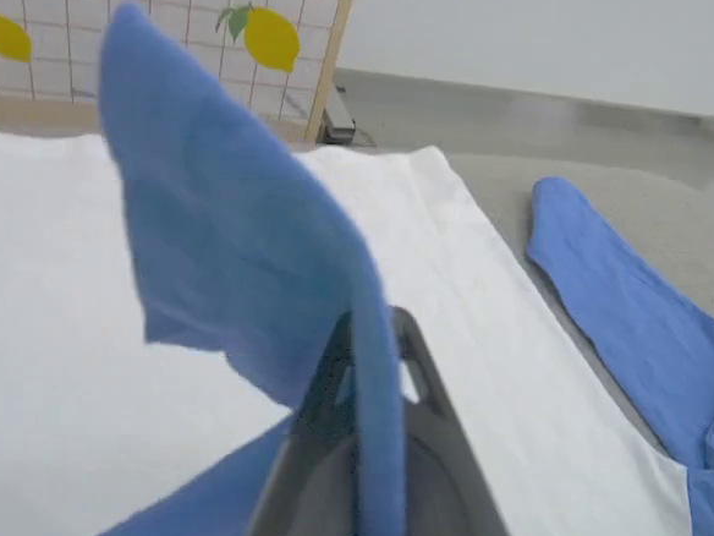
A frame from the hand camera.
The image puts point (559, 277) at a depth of 39.3 centimetres.
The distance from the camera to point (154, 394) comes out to 25.7 centimetres.
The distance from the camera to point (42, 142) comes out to 35.7 centimetres.
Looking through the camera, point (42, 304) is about 27.4 centimetres away.
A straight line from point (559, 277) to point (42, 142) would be 33.1 centimetres long.
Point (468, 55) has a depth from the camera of 118.9 centimetres.
